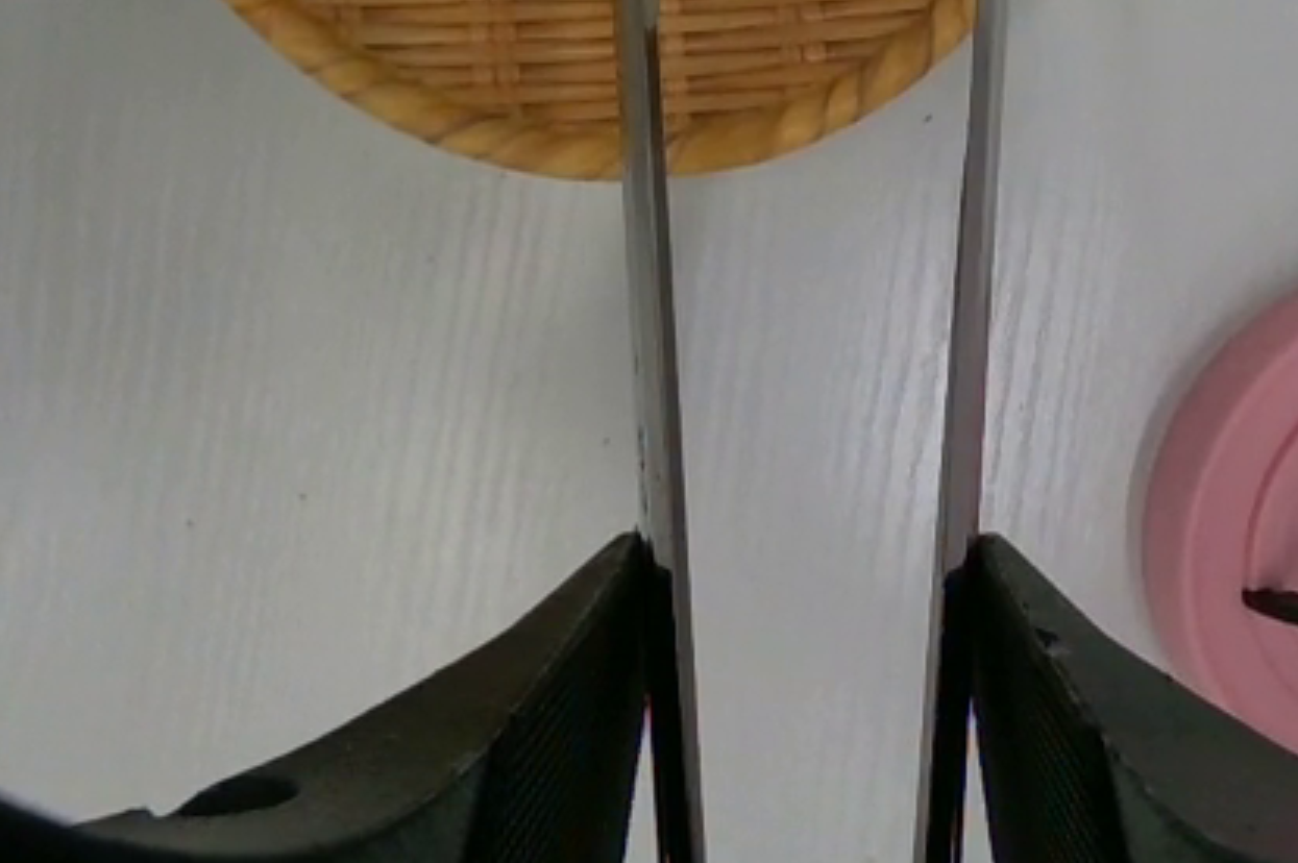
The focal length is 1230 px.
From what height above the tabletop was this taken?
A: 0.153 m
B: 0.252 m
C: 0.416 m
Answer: B: 0.252 m
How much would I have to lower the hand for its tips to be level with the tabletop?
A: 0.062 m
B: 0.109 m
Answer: B: 0.109 m
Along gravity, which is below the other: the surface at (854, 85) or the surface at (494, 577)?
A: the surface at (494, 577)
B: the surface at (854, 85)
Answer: A: the surface at (494, 577)
